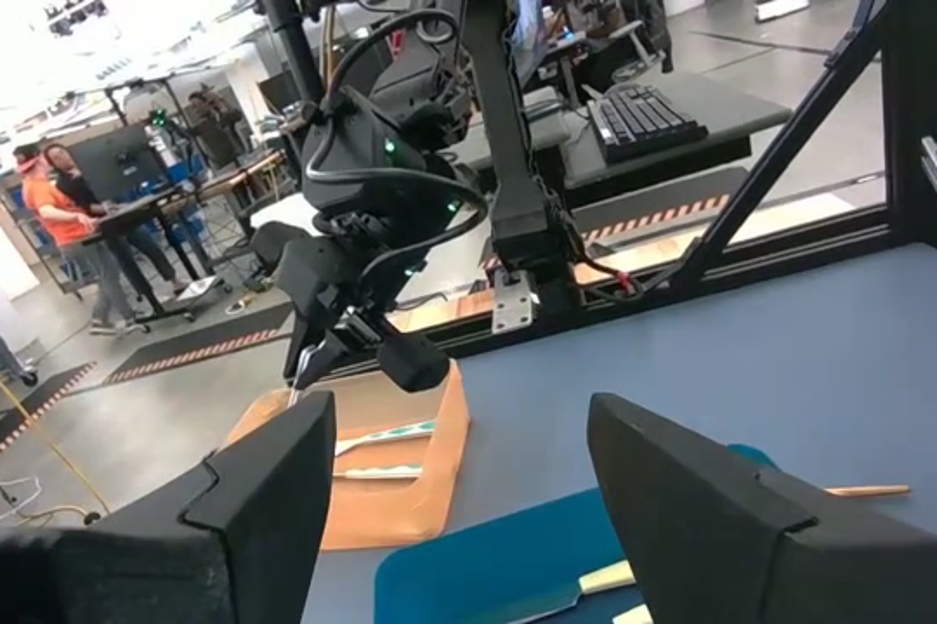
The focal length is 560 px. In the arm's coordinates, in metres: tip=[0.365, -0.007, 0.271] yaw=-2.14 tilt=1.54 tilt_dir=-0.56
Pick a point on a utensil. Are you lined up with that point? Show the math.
Utensil: pixel (306, 363)
Where the gripper would land if lowered vertically: below the image
Offset right in the image ≈ -0.140 m
Offset up in the image ≈ 0.313 m
Image right, in the arm's axes = (cos(yaw), sin(yaw)) = (cos(-2.14), sin(-2.14)) = (-0.539, -0.842)
Image up, in the arm's axes = (-sin(yaw), cos(yaw)) = (0.842, -0.539)
Move = offset right × image right + offset up × image up = -0.140 × (-0.539, -0.842) + 0.313 × (0.842, -0.539) = (0.339, -0.051) m
Target = tip + move = (0.365, -0.007) + (0.339, -0.051) = (0.704, -0.058) m
Distance to move = √(0.339² + (-0.051)²) = 0.343 m
Lined up (within 0.02 m)? 0.343 ≥ 0.02, so no
